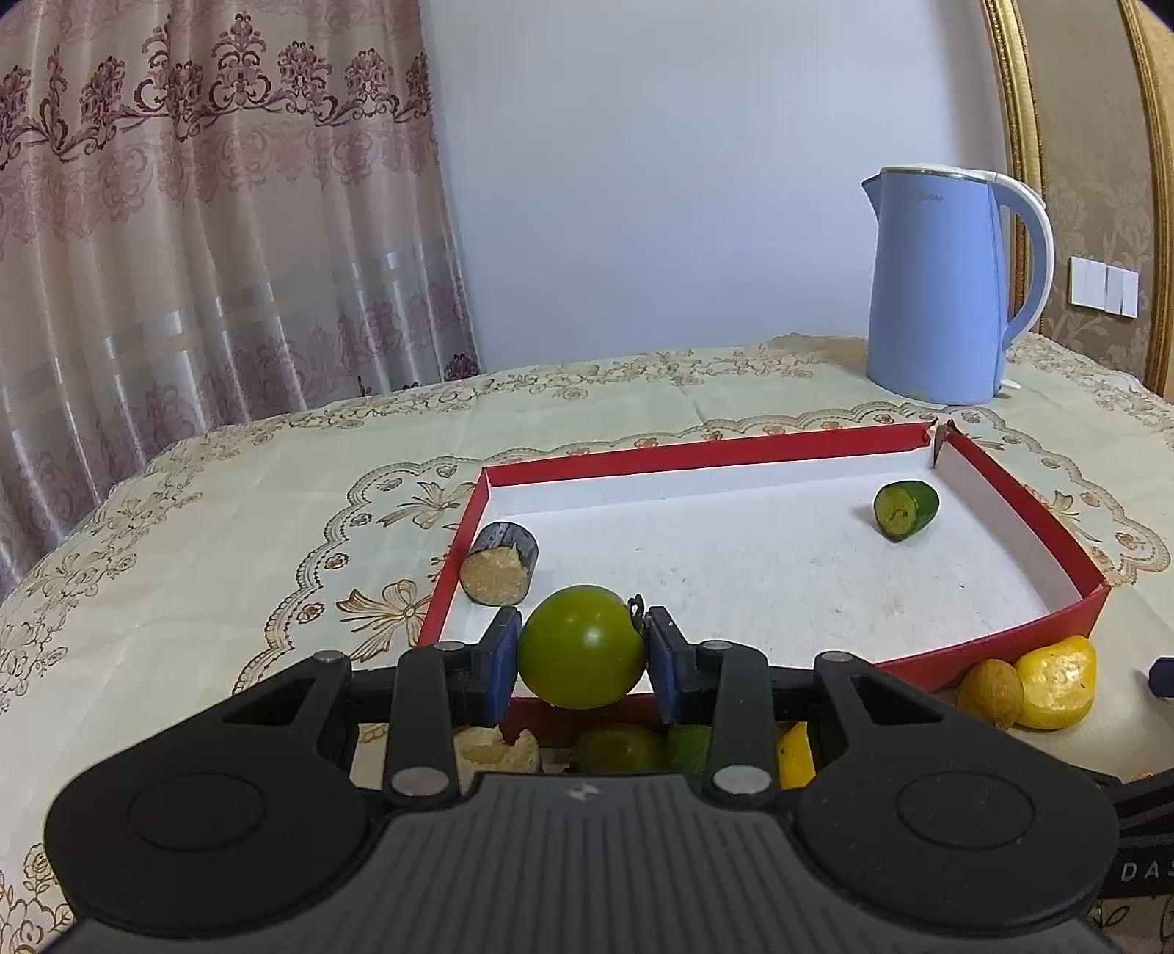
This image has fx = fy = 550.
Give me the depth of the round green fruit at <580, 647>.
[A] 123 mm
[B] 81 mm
[A]

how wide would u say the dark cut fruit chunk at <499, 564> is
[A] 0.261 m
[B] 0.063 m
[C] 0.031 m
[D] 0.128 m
[C]

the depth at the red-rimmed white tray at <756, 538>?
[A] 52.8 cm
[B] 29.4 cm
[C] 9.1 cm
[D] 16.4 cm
[B]

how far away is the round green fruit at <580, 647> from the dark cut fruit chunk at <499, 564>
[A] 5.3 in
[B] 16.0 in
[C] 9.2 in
[A]

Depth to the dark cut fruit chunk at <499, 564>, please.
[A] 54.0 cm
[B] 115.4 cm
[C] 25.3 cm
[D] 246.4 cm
[C]

